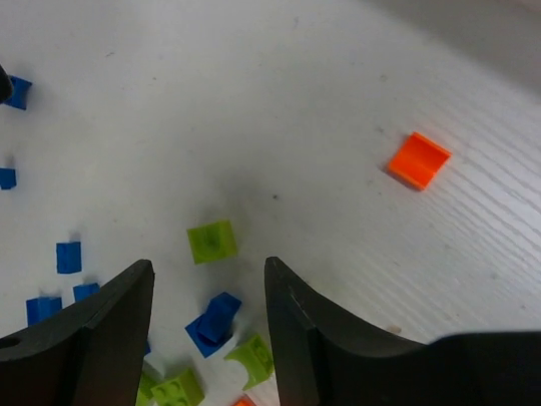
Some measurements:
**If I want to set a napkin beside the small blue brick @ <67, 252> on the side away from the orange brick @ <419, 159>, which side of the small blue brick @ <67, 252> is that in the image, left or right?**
left

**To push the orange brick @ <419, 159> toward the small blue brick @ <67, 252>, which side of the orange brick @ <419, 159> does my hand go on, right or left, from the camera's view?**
right

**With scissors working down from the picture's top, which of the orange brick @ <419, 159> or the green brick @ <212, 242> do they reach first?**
the orange brick

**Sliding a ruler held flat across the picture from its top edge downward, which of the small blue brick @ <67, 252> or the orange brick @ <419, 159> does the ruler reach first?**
the orange brick

